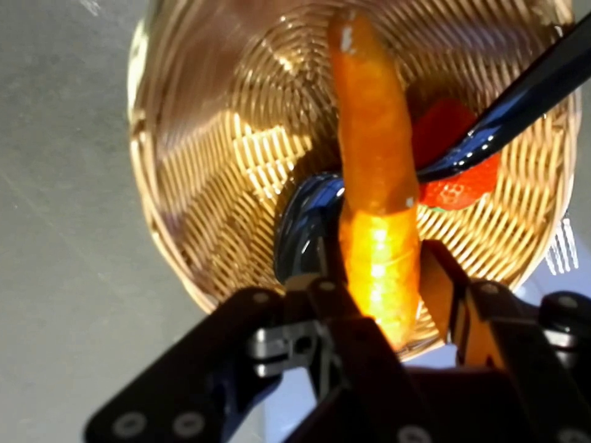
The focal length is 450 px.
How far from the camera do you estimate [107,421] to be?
0.258 feet

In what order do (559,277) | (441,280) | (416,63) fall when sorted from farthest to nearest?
1. (559,277)
2. (416,63)
3. (441,280)

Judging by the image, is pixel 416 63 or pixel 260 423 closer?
pixel 416 63

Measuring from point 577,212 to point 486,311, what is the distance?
29.8 cm

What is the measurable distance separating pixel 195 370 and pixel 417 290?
9.9cm

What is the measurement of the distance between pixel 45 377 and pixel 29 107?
11.79 inches

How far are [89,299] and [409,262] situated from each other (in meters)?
0.32

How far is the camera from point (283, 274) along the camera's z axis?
21.9 cm

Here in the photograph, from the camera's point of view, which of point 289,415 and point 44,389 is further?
point 289,415

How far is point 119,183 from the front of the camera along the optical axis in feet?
1.04

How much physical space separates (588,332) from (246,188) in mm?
147

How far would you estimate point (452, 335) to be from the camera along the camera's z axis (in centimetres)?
13.8

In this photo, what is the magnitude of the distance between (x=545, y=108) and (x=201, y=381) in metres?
0.13

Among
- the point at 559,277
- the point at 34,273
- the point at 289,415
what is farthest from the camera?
the point at 289,415

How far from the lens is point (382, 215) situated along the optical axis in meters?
0.15

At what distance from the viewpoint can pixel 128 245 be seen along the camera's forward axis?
0.35 m

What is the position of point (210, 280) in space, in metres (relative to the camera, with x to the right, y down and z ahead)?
(-0.034, 0.024, 0.183)

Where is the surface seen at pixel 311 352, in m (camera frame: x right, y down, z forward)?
(0.004, 0.035, 0.121)

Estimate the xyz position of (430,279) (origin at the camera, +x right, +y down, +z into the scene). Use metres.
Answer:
(0.047, 0.020, 0.158)

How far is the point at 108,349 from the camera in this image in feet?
1.43

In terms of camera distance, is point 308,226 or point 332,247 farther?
point 308,226

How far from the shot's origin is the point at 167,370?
0.299ft

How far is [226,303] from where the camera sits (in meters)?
0.12
